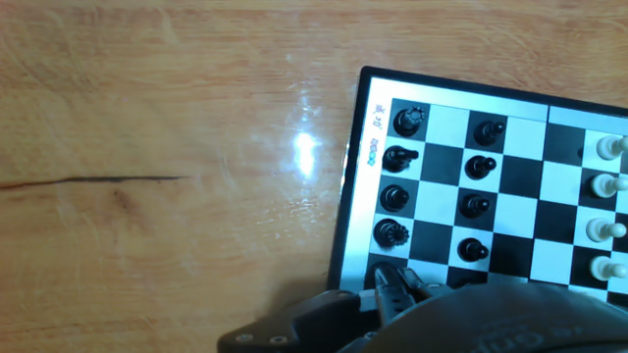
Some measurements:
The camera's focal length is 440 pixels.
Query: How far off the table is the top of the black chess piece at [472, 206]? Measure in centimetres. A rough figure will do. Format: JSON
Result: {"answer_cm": 3}
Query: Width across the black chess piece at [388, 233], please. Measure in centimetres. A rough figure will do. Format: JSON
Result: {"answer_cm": 2}
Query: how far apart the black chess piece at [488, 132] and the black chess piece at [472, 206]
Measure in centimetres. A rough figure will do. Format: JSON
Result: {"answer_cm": 4}
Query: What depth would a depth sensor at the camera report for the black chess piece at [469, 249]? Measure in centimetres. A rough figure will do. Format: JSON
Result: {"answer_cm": 25}
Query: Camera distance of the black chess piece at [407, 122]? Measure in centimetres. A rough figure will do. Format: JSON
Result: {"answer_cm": 24}
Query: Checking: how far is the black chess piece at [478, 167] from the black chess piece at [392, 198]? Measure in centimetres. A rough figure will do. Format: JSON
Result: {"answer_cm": 5}
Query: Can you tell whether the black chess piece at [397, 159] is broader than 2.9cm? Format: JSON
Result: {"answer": false}
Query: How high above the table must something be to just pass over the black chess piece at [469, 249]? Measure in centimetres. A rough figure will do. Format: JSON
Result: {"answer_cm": 2}
